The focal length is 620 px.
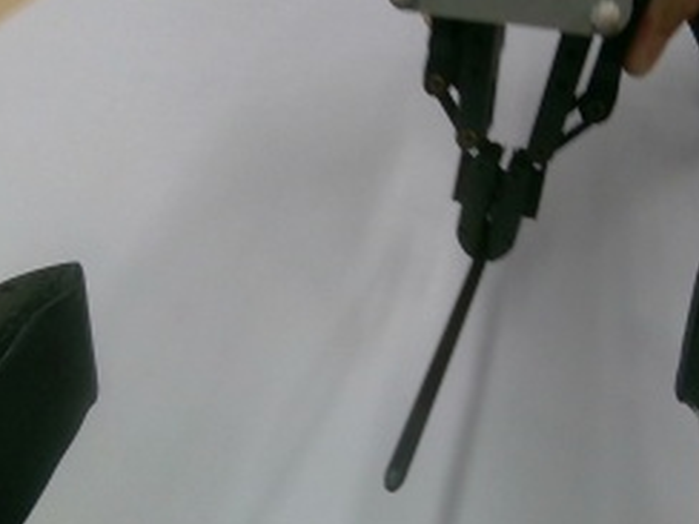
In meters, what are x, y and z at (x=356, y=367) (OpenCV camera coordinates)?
(0.003, 0.047, 0.280)

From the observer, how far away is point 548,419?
0.268m

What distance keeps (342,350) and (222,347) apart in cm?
5.5

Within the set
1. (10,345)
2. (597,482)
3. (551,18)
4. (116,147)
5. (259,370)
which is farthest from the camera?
(116,147)

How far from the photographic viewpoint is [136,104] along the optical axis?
15.47 inches

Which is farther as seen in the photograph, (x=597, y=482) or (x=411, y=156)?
(x=411, y=156)

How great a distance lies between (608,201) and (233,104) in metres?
0.235

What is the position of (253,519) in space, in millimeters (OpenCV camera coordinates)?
(-37, 98, 237)

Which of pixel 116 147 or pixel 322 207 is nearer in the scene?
pixel 322 207

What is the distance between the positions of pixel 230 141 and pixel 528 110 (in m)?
0.191

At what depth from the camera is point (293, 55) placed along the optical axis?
1.422 ft

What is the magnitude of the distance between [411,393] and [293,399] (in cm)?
5.1

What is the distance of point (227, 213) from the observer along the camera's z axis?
0.336 metres

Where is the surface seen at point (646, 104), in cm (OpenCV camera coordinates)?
(19.3, -10.3, 40.9)

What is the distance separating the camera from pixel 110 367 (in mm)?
274

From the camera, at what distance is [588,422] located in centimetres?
26.8

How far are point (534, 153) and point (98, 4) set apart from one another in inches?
15.64

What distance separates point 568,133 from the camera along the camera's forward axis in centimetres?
21.6

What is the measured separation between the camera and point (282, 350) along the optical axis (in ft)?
0.932

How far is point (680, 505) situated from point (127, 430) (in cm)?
22.2

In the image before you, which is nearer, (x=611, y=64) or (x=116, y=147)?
(x=611, y=64)

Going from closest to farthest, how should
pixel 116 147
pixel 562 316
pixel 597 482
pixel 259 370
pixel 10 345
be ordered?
1. pixel 10 345
2. pixel 597 482
3. pixel 259 370
4. pixel 562 316
5. pixel 116 147

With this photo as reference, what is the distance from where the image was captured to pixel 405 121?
1.286 feet
